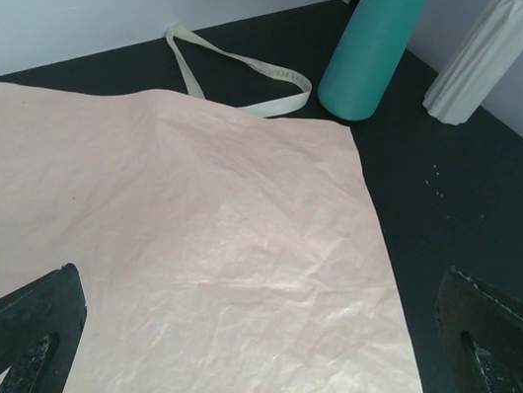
1. Tell me which way, left or right, the TCP should go for the paper at (216, 227).
left
2. Looking down the gripper's axis, how far ahead of the tips is the paper at (216, 227)?
29.0 cm
